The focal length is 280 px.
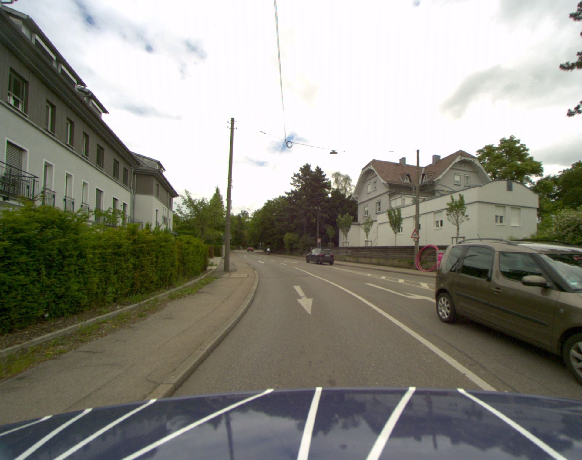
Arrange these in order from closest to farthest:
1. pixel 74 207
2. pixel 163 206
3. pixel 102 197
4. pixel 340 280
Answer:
pixel 340 280
pixel 74 207
pixel 102 197
pixel 163 206

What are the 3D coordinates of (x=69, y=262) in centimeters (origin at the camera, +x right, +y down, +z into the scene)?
(-398, 61, 548)

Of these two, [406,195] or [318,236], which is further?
[318,236]

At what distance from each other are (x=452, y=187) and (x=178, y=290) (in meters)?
36.1

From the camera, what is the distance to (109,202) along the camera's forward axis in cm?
2211

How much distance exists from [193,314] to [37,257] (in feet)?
10.1

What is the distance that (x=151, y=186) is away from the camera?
109 ft

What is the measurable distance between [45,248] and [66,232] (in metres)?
0.44

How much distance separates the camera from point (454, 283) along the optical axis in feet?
15.5

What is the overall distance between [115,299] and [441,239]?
25.3 meters

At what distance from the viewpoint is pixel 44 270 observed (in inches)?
204

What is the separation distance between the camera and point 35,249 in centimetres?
500

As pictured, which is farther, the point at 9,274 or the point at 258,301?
the point at 258,301

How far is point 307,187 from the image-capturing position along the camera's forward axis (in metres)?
51.9

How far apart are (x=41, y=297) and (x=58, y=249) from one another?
0.85m

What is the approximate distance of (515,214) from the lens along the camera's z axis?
21637 millimetres

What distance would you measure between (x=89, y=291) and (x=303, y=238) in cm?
4557

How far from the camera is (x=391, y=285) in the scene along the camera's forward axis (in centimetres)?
1146

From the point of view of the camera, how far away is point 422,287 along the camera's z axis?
11013mm

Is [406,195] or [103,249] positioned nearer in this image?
[103,249]

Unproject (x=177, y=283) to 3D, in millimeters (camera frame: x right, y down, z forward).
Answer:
(-4116, 2028, 10648)

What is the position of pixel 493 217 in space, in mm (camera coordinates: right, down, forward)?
(16550, -1067, 20875)

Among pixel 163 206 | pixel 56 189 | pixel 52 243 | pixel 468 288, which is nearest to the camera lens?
pixel 468 288
